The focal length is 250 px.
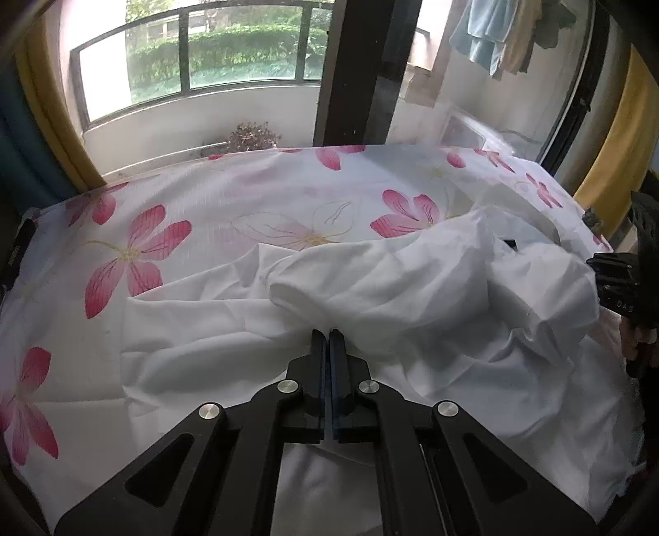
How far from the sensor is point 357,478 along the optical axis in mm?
88

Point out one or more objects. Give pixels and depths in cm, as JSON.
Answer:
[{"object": "pink flower sheet", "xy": [136, 247], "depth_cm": 15.2}, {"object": "small potted plant", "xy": [253, 136], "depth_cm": 125.1}, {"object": "large white garment", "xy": [404, 280], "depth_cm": 12.2}, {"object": "dark pillar", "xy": [358, 69], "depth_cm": 24.2}]

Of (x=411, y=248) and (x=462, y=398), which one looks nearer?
(x=462, y=398)

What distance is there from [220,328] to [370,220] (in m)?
0.141

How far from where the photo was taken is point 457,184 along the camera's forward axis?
272 millimetres

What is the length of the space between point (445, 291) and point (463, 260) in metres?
0.025

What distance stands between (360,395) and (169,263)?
0.147m

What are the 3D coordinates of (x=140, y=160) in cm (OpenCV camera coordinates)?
(-116.2, -68.6, 116.3)

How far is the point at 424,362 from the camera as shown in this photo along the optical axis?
0.120 m

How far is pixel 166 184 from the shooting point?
19.8 cm

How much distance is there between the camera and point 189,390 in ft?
0.338

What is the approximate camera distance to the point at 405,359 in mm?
118

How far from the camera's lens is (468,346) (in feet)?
0.425

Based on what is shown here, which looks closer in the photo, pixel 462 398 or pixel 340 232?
pixel 462 398

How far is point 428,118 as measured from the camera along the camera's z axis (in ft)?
5.542

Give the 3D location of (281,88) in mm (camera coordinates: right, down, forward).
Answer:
(-277, -1117, 1250)

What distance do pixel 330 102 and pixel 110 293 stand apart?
0.311 meters

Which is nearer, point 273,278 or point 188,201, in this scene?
point 273,278
